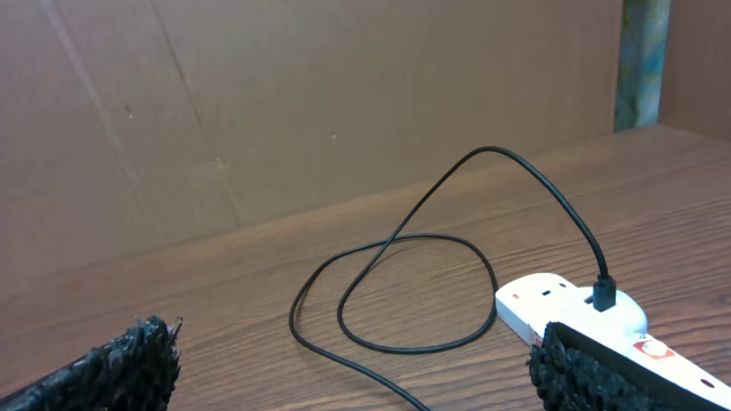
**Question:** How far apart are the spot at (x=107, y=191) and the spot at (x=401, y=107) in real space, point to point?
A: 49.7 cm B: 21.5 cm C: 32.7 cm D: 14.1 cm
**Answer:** A

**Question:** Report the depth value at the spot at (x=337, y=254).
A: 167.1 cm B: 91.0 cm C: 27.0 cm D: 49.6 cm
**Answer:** D

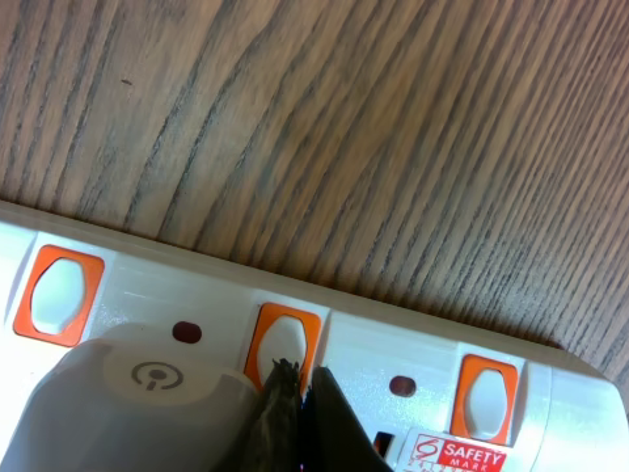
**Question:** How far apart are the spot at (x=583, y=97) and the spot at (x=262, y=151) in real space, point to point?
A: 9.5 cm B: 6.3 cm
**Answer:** A

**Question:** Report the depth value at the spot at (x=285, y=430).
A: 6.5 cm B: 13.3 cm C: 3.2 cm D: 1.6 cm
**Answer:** A

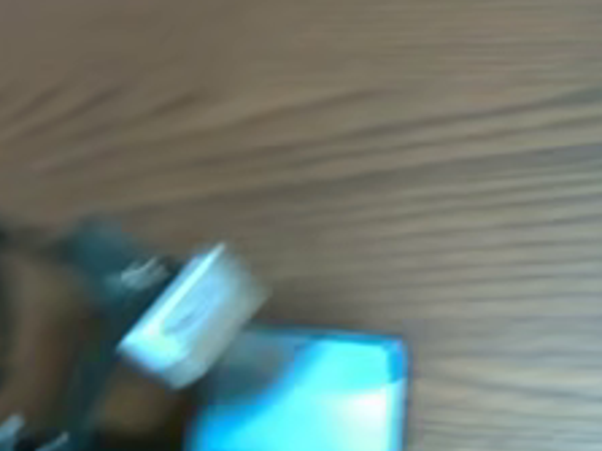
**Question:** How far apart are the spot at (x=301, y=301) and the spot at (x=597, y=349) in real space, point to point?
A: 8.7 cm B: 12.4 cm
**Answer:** B

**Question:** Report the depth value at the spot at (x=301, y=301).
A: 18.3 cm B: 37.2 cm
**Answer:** B

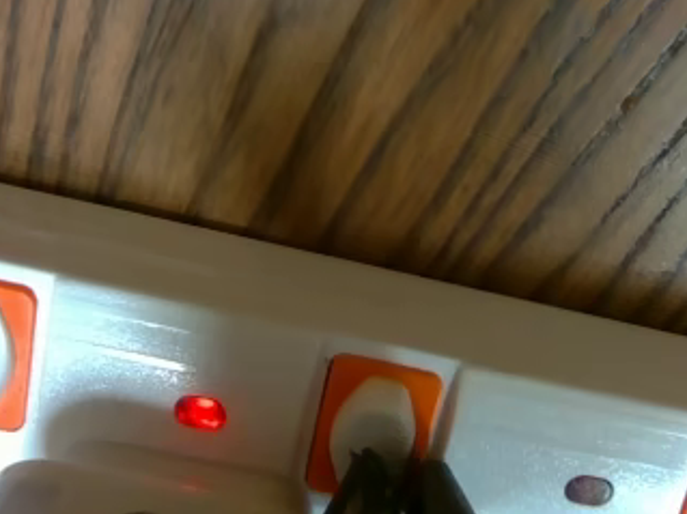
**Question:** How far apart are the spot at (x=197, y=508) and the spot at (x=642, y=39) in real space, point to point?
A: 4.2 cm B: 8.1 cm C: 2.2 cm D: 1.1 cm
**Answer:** B

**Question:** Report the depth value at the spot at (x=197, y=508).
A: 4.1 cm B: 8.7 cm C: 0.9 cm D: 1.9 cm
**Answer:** B

